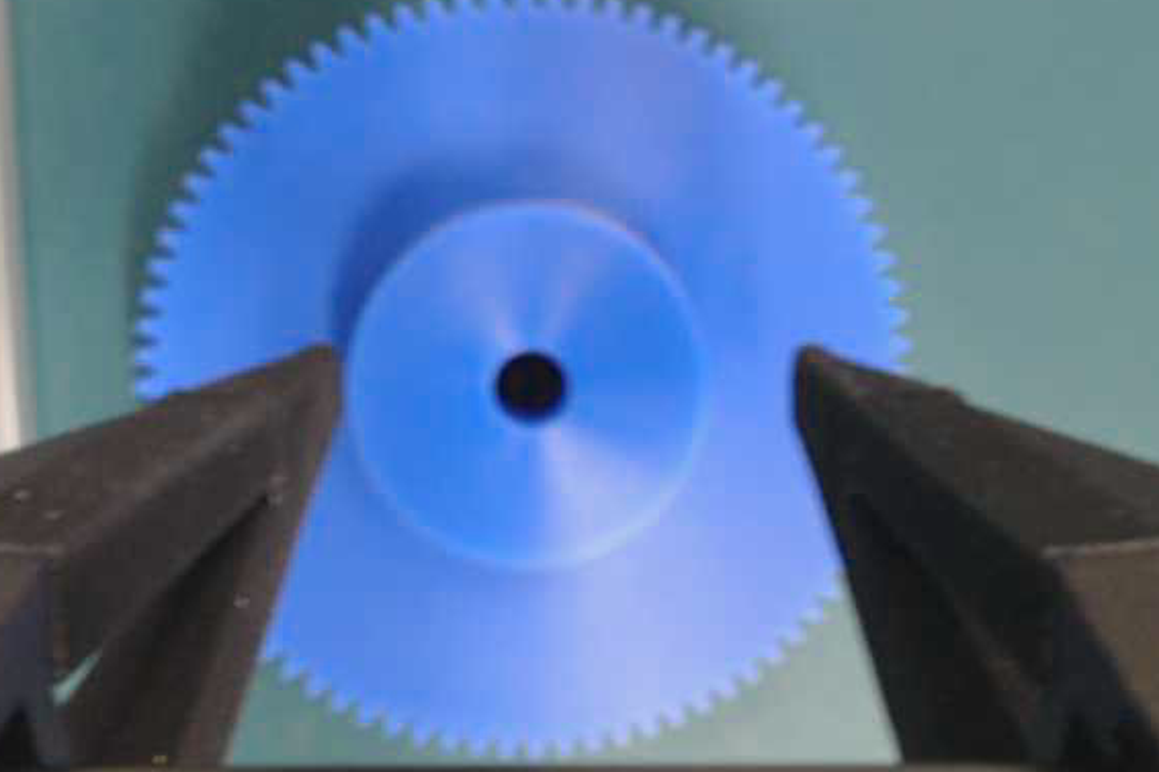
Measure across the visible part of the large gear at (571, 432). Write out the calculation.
Physical size ≈ 10.4 cm
Edges: (366, 25), (708, 704)
Size in pixels = √((708 - 366)² + (704 - 25)²) = 760 px
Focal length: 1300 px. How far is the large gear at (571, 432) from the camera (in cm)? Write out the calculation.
Depth = focal length · physical size / size in pixels = 1300 · 10.4 / 760 = 17.8 cm
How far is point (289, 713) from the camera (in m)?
0.18
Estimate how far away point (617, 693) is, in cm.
18.1
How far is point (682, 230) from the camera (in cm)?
17.8
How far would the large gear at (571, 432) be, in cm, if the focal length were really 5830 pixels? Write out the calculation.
Depth = focal length · physical size / size in pixels = 5830 · 10.4 / 760 = 79.8 cm
